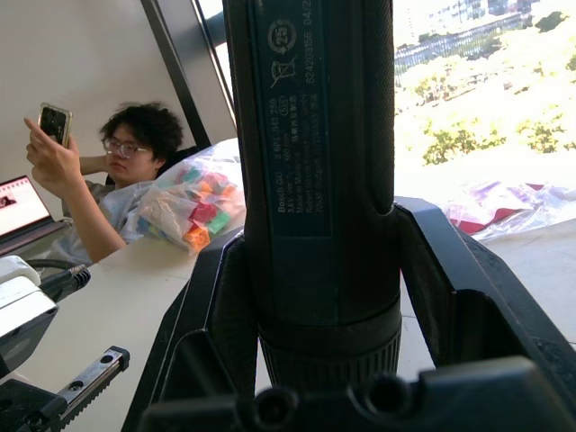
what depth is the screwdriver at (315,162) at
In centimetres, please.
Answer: Around 6.7 cm.
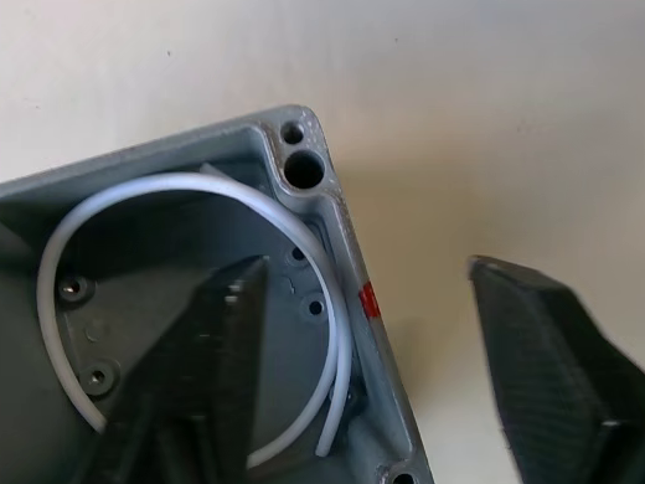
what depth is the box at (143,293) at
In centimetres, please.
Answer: Around 10.6 cm.
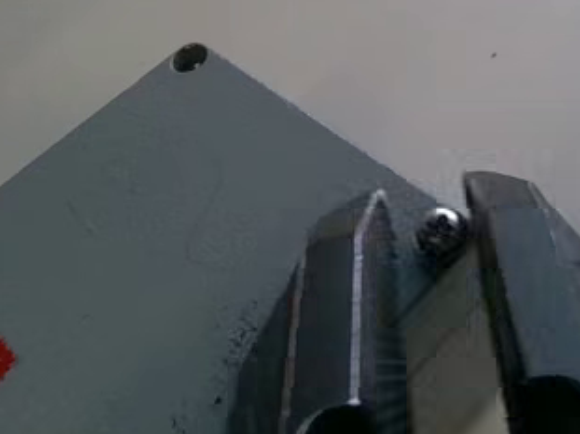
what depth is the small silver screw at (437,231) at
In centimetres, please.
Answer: Around 10.5 cm.
